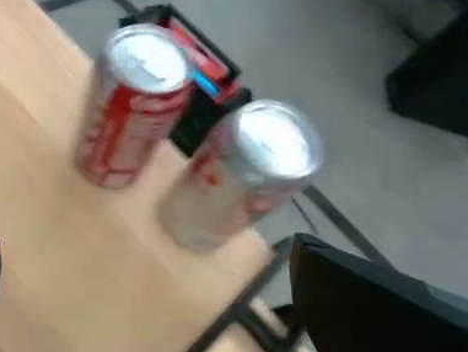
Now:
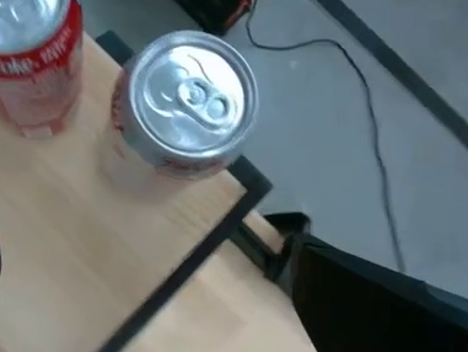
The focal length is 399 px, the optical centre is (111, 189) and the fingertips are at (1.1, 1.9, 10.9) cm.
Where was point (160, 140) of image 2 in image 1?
[259, 163]
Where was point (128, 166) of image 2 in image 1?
[210, 199]
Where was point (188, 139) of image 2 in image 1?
[277, 166]
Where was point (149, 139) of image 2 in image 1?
[251, 162]
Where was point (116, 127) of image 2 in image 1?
[216, 160]
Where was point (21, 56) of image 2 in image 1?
[159, 96]
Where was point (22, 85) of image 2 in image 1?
[147, 122]
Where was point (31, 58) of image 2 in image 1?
[164, 100]
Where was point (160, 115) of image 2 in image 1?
[257, 146]
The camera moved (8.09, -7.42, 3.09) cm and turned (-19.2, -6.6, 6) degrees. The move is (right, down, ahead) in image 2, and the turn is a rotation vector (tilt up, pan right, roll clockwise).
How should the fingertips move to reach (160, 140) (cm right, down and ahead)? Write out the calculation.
Match in image 1: (259, 163)
Lens distortion: small
Without the rotation = (259, 163) rotated by (19.2, 6.6, -6) degrees = (319, -6)
Disparity in x = 319 - 160 = 159 px
Pixels from centre = 319 - 111 = 208 px
Depth = (focal length * move right - pixels from centre * move ahead) / disparity = (399 * 8.09 - 208 * 3.09) / 159 = (3227.91 - 642.72) / 159 = 2585.19 / 159 = 16.3 cm
Right of the camera = (x - centre x) * depth / focal length = (160 - 111) * 16.3 / 399 = 2.0 cm
Down from the camera = (y - centre y) * depth / focal length = (140 - 189) * 16.3 / 399 = -2.0 cm
From the fingertips = (right, down, depth) - fingertips = (2.0, -2.0, 16.3) - (1.1, 1.9, 10.9) = (0.9, -3.9, 5.4) cm
Would closing now pinch that exact spot? no
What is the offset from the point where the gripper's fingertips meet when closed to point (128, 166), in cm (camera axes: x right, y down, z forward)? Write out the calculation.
Match in image 1: (210, 199)
Lens distortion: small
Without the rotation = (210, 199) rotated by (19.2, 6.6, -6) degrees = (261, 45)
Disparity in x = 261 - 128 = 133 px
Pixels from centre = 261 - 111 = 150 px
Depth = (focal length * move right - pixels from centre * move ahead) / disparity = (399 * 8.09 - 150 * 3.09) / 133 = (3227.91 - 463.5) / 133 = 2764.41 / 133 = 20.8 cm
Right of the camera = (x - centre x) * depth / focal length = (128 - 111) * 20.8 / 399 = 0.9 cm
Down from the camera = (y - centre y) * depth / focal length = (166 - 189) * 20.8 / 399 = -1.2 cm
From the fingertips = (right, down, depth) - fingertips = (0.9, -1.2, 20.8) - (1.1, 1.9, 10.9) = (-0.2, -3.1, 9.9) cm
Would closing now pinch that exact spot? no
